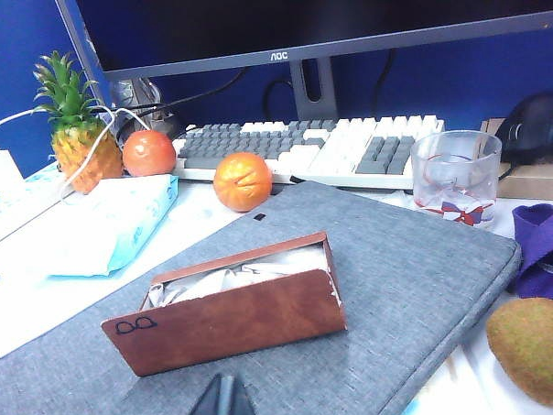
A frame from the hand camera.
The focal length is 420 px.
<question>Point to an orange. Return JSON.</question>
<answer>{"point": [243, 180]}</answer>
